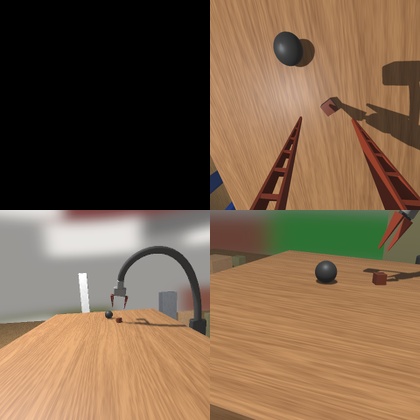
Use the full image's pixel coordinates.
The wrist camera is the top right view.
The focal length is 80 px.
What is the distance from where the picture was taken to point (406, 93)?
0.584ft

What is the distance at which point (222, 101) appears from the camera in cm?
29.6

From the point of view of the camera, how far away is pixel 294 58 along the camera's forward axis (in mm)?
167

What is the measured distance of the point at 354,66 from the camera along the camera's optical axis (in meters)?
0.187

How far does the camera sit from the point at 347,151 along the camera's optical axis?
9.31 inches

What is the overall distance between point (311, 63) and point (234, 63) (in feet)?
0.819

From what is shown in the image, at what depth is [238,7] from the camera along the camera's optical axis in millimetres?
213

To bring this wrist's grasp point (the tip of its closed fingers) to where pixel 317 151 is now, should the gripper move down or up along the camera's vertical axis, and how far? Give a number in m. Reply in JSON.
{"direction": "down", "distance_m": 0.130}

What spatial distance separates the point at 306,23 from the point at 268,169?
502 millimetres

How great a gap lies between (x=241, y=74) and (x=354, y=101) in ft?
1.147

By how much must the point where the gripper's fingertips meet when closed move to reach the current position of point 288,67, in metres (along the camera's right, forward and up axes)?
(-0.091, 0.095, 0.124)

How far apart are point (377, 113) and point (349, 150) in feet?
0.425

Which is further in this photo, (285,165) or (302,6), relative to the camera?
(285,165)

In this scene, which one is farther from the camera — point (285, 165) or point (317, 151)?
point (285, 165)

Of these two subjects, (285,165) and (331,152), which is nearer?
(331,152)

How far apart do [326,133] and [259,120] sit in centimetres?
23.4

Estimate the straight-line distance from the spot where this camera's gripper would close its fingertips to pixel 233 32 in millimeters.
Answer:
359

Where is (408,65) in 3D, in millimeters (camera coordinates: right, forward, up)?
(195, 167, 83)

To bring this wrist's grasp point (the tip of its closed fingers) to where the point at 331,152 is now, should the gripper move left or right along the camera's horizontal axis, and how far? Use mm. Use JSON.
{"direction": "right", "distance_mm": 32}

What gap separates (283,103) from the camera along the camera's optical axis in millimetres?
245

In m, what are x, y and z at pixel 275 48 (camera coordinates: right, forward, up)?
(-0.079, 0.158, 0.111)

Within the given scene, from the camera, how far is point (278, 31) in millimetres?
205

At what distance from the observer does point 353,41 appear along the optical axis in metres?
0.178

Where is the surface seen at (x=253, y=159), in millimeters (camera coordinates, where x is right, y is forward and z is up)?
(-253, 329, -224)

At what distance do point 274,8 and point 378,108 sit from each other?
35.2 cm
